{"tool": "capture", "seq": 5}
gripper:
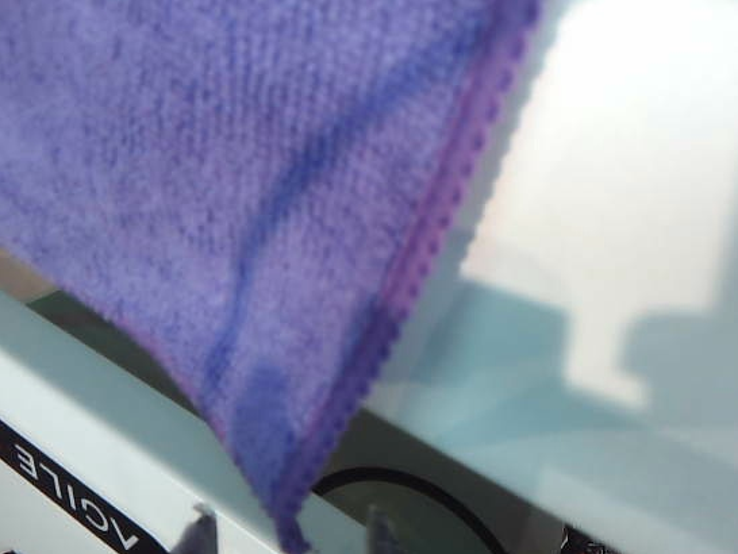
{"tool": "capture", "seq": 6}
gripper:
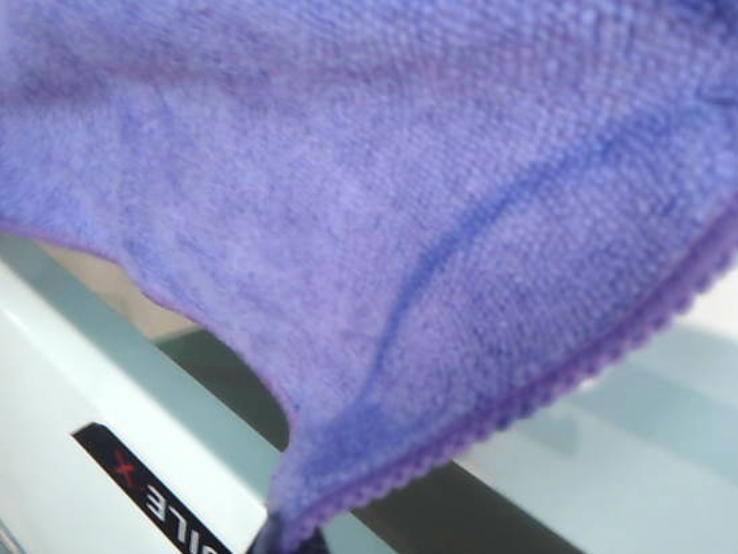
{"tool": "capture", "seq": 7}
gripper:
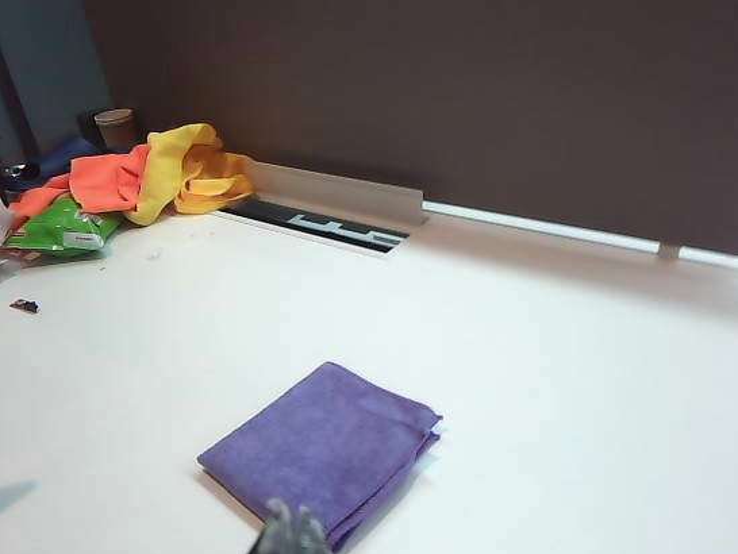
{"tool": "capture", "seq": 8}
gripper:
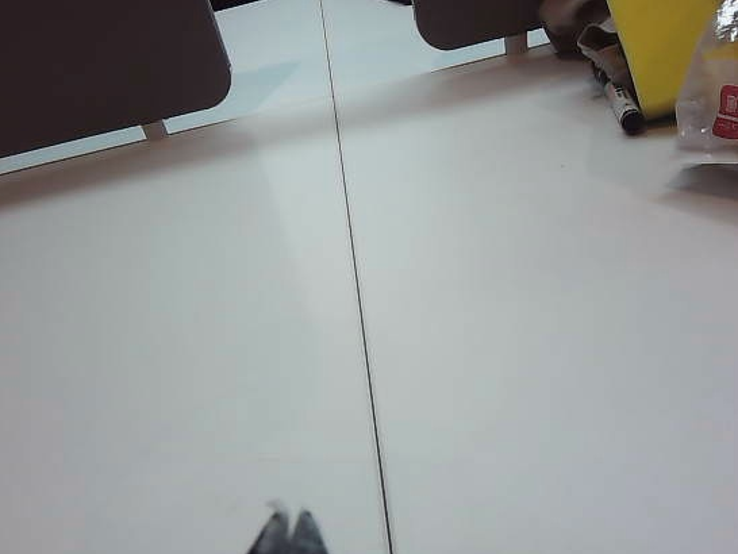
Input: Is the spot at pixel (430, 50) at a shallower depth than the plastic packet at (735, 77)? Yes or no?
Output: no
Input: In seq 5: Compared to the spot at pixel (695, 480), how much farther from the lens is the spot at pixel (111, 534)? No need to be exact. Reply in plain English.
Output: I'd say 5 inches.
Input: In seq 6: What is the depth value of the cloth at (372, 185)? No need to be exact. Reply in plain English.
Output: It's roughly 5 inches from the lens.
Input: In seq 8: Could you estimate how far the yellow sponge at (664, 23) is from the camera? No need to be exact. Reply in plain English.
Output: About 18 inches.
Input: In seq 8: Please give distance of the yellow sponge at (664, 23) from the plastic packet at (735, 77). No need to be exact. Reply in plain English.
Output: About 5 inches apart.
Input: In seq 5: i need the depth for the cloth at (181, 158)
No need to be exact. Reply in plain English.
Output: It's 4 inches away.
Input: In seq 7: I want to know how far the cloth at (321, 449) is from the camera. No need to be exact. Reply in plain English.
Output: That's 21 inches.
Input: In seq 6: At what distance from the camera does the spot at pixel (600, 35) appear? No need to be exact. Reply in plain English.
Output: Around 3 inches.
